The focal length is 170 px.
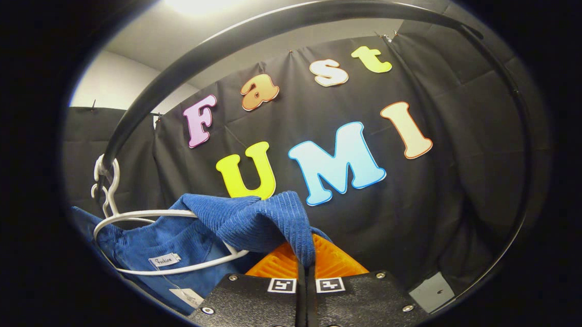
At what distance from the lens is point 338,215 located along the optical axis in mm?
666

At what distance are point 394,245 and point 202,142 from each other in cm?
123.3

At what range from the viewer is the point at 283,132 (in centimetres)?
78.9

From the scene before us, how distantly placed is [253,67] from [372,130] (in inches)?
33.21

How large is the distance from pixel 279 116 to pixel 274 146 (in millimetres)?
176

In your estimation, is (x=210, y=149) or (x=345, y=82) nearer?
(x=345, y=82)

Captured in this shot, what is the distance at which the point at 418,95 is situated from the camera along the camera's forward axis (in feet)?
1.948

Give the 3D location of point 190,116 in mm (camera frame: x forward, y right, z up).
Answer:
(912, -681, 348)

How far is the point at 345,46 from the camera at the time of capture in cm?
71.9

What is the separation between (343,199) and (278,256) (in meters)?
0.622

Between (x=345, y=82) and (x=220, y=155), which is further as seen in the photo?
(x=220, y=155)

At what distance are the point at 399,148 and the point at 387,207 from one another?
311 mm

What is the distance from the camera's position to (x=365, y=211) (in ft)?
2.094

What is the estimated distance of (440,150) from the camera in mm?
557

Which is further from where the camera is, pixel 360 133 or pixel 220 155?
pixel 220 155

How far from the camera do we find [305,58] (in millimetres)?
782

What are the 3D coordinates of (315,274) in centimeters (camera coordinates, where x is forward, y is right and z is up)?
(8.1, 1.3, -8.0)

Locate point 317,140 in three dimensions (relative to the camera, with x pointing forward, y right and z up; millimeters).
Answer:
(733, 122, 119)

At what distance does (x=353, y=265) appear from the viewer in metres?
0.085

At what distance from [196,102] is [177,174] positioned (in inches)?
22.02

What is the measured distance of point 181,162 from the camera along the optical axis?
0.859 meters
